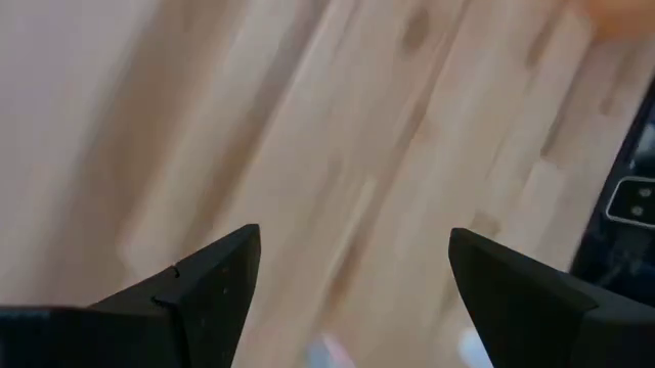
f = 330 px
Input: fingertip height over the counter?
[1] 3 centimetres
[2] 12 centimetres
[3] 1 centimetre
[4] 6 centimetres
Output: [2]
